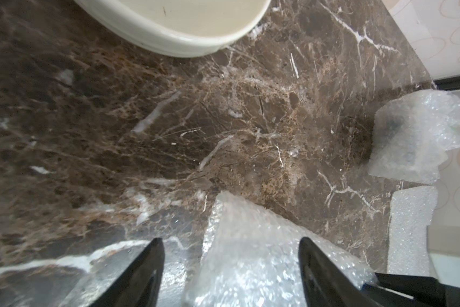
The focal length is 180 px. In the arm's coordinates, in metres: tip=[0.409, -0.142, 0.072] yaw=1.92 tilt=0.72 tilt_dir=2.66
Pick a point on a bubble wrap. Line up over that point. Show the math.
Bubble wrap: at (416, 122)
Where the gripper would land: (190, 213)
Error right in the image ~ 0.289 m
Error up in the image ~ 0.076 m
Image right, in the arm's axes = (cos(yaw), sin(yaw)) = (cos(1.92), sin(1.92)) = (-0.342, 0.940)
Image up, in the arm's axes = (-sin(yaw), cos(yaw)) = (-0.940, -0.342)
Move = error right * image right + error up * image up = 0.289 * (-0.342, 0.940) + 0.076 * (-0.940, -0.342) = (-0.170, 0.246) m
Target = tip + move = (0.409, -0.142) + (-0.170, 0.246) = (0.239, 0.104) m
Distance to move = sqrt((-0.170)**2 + 0.246**2) = 0.299 m
Lined up before the move (within 0.02 m)? 0.299 >= 0.02, so no
